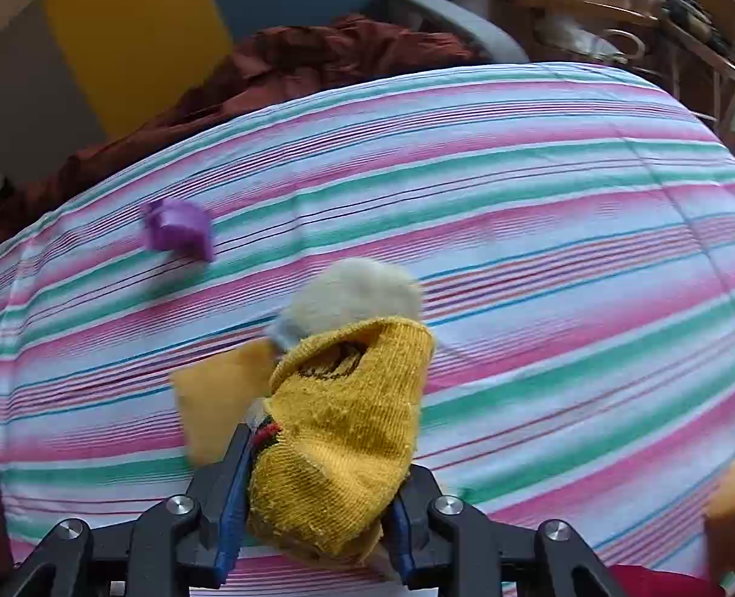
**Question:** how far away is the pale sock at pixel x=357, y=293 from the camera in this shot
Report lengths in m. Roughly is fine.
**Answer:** 0.16 m

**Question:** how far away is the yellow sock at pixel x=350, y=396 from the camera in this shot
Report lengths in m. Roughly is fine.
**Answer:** 0.09 m

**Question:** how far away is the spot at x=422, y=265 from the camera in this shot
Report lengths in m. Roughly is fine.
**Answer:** 0.24 m

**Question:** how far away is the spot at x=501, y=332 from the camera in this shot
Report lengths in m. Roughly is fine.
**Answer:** 0.21 m

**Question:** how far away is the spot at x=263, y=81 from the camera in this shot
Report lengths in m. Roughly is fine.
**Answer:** 0.44 m

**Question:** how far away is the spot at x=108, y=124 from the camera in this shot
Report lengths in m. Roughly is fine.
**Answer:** 0.70 m

